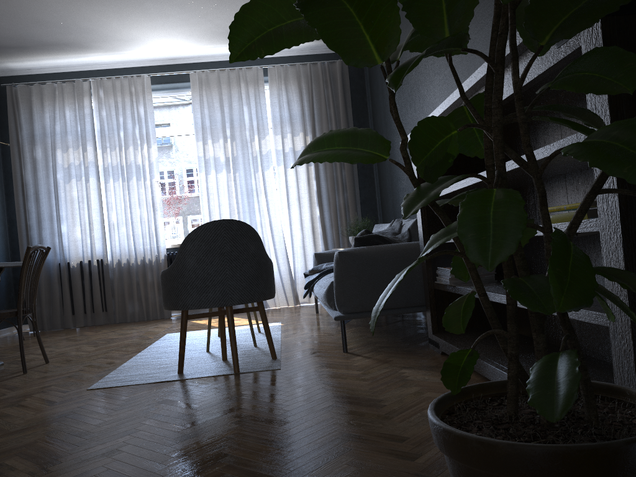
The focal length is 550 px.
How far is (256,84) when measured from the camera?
630cm

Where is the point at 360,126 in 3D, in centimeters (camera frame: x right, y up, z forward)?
(51, 145, 660)

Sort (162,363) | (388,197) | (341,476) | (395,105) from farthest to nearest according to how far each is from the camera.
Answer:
1. (388,197)
2. (162,363)
3. (341,476)
4. (395,105)

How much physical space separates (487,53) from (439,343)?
5.15ft

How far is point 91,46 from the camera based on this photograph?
231 inches

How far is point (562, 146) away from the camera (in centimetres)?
154

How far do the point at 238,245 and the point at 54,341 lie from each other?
3.10m

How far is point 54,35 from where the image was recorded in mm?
5517

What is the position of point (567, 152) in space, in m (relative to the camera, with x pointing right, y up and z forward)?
(0.32, 0.12, 0.72)

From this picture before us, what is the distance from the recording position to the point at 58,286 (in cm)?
619

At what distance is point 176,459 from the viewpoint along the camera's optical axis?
1.70 metres

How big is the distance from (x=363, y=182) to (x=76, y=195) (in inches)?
130

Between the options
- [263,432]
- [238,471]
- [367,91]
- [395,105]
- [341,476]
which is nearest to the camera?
[395,105]

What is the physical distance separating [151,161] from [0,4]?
2.04 metres

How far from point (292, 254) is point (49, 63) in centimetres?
349

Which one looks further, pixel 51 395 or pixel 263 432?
pixel 51 395

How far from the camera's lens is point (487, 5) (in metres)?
2.89

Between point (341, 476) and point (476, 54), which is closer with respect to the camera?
point (476, 54)

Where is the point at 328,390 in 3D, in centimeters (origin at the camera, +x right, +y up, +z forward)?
(4, -61, 236)

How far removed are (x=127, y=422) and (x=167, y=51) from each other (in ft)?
16.6

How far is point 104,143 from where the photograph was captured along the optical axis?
20.3 feet

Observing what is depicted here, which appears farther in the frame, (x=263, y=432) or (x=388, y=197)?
(x=388, y=197)

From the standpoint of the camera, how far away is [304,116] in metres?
6.34
